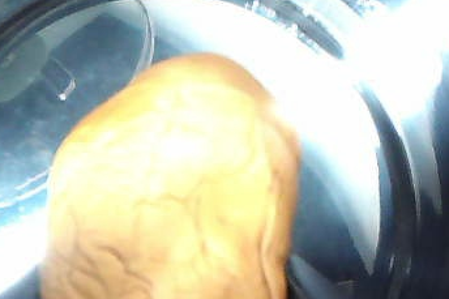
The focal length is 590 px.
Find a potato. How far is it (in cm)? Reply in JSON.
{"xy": [170, 264], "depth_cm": 9.2}
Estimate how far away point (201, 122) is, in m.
0.099
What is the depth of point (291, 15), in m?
0.162
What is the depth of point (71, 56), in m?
0.170
